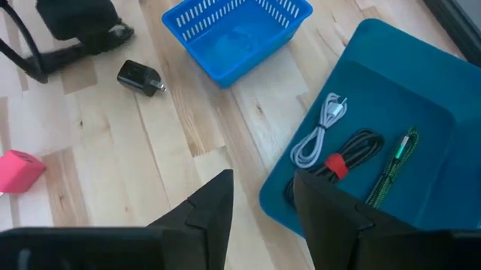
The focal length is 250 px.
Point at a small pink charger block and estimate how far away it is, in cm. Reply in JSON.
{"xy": [22, 168], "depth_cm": 27.2}
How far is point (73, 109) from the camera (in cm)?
32.2
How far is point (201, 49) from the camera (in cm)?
34.3
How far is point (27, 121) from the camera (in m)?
0.32
